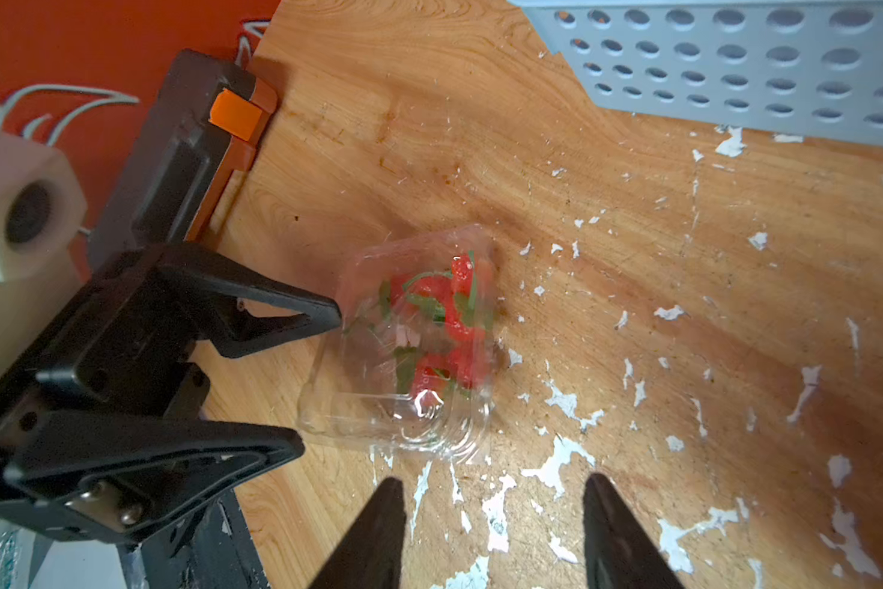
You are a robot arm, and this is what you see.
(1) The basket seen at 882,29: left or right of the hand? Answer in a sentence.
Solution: To grasp the basket seen at 882,29, the jaws have to slide right.
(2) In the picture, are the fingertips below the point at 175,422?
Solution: Yes.
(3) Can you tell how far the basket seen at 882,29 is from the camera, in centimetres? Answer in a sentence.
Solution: Measured from the camera, the basket seen at 882,29 is 11.3 cm away.
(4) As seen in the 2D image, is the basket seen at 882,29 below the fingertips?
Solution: No.
